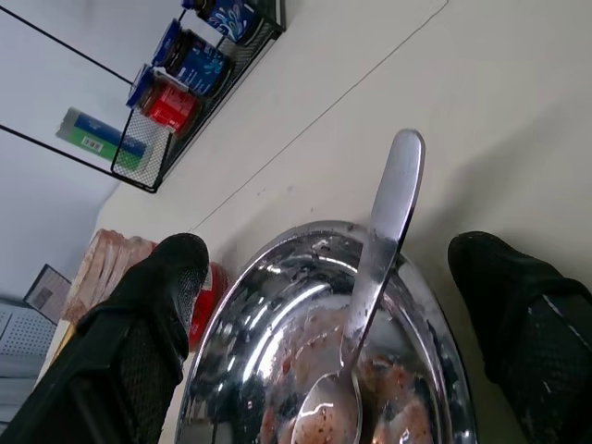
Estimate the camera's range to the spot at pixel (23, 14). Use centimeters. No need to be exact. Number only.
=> 55
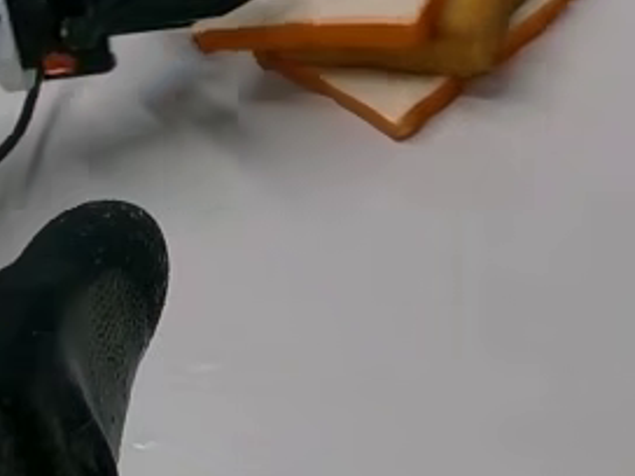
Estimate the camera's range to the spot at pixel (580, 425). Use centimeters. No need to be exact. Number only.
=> 23
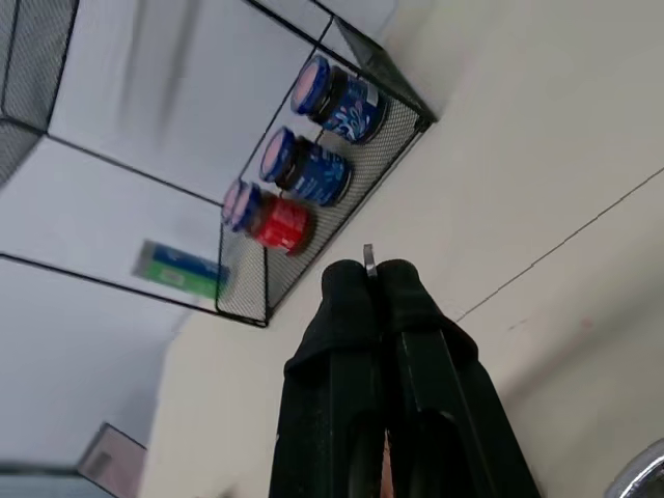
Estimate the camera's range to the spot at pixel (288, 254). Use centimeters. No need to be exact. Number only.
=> 46
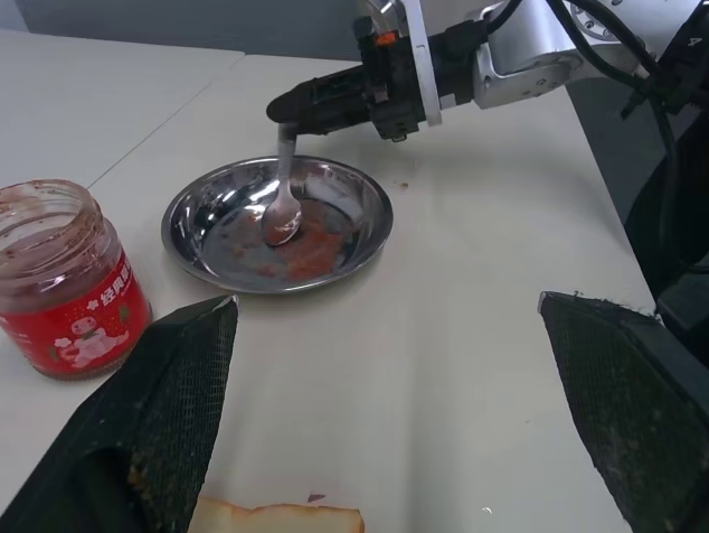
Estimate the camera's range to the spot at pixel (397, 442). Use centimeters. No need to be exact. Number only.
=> 19
